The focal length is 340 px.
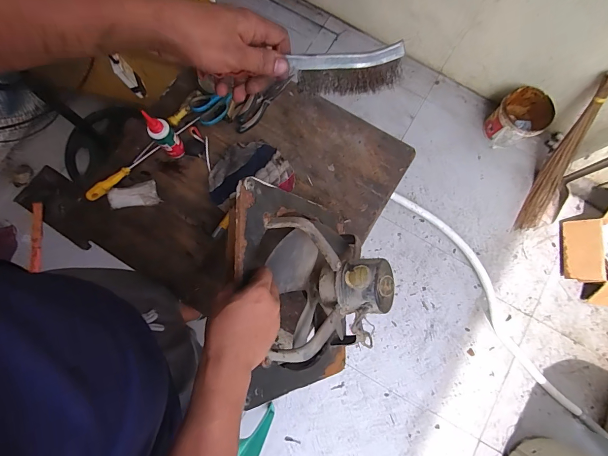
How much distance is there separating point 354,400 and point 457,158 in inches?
44.71

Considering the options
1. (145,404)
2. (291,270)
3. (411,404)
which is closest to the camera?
(145,404)

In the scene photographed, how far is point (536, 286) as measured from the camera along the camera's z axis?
1.649m

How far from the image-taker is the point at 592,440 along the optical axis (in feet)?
4.801

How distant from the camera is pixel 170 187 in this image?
75.5 cm

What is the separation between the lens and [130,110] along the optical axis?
149.2cm

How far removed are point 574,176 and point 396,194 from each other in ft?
2.674

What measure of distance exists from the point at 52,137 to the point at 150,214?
1.165 meters

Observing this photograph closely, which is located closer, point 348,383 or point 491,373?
point 348,383

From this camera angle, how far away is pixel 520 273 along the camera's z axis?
1.662 meters

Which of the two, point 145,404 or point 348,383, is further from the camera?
point 348,383

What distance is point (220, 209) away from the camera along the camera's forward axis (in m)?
0.726

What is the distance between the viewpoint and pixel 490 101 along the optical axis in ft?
5.204

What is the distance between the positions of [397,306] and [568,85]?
3.738 ft

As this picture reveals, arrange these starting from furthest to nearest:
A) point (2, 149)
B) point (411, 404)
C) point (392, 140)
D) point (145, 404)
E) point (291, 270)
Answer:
point (2, 149) > point (411, 404) > point (392, 140) > point (291, 270) > point (145, 404)

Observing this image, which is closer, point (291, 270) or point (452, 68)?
point (291, 270)

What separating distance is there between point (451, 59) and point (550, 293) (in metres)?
1.215

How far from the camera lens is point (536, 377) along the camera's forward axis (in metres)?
1.559

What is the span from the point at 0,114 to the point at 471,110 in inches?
69.84

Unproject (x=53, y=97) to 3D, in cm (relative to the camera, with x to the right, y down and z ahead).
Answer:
(-88.7, -46.3, 118.8)

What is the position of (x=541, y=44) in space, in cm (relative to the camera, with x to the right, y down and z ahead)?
(91.8, -71.0, 129.8)

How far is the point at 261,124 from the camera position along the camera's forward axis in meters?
0.788

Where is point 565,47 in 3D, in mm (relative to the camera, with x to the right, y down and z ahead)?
(986, -682, 1264)
